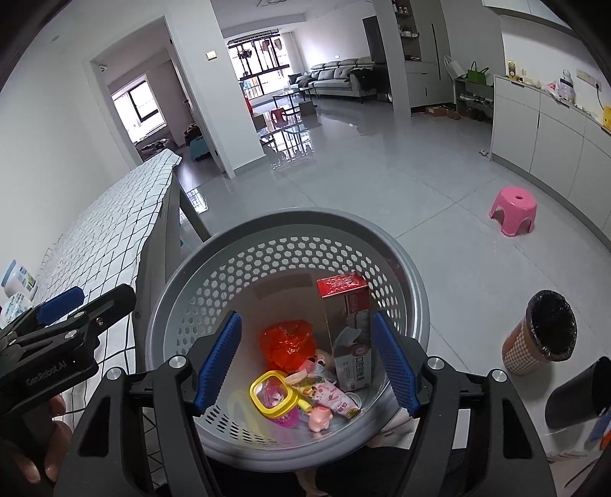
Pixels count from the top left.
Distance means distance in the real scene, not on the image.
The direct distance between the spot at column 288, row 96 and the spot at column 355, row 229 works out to 5.6 m.
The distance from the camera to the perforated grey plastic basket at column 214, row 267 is 0.3 m.
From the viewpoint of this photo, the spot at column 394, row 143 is 2.0 m away.
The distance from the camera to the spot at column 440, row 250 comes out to 1.1 m.
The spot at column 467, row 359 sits 0.7 m from the camera.
